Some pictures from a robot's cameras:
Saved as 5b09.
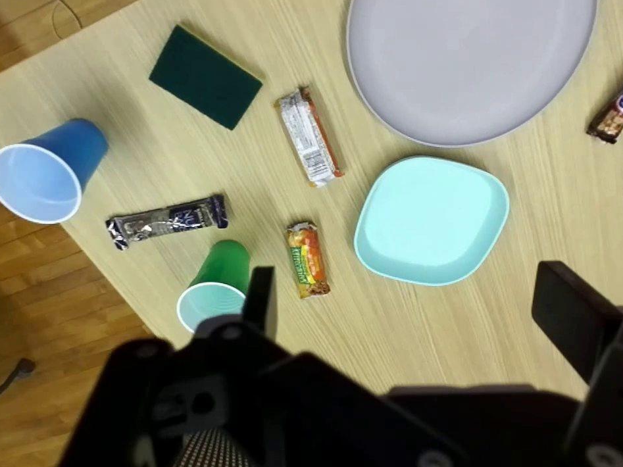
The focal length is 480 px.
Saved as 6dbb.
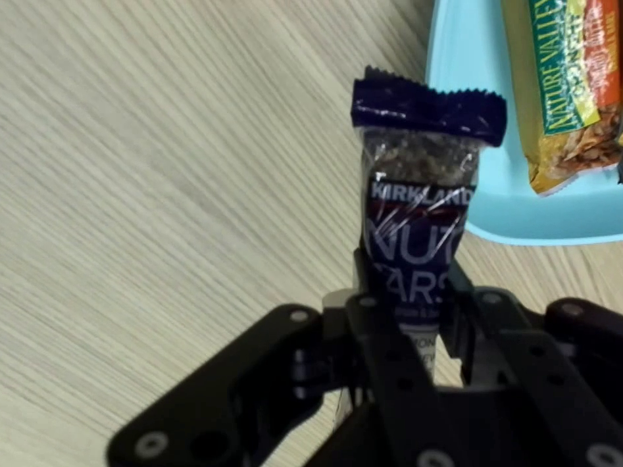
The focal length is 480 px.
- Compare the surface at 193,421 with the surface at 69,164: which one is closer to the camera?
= surface at 193,421
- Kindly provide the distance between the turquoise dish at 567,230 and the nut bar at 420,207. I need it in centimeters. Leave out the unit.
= 15.5
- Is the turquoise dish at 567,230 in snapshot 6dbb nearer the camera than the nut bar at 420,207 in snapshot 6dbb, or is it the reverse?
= nut bar
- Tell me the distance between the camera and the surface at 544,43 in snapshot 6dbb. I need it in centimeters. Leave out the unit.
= 20.1
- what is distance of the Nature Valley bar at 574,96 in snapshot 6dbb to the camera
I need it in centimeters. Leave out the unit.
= 21.1
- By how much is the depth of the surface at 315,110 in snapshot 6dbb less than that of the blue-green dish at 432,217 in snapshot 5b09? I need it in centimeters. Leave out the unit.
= 41.8
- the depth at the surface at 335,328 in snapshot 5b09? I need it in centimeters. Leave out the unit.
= 76.5
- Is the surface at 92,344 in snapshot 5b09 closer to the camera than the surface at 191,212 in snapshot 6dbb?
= nope
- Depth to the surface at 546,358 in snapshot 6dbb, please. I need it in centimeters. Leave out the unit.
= 9.4
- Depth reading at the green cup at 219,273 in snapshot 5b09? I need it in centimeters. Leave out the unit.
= 58.9
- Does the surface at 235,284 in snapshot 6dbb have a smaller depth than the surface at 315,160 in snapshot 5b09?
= yep
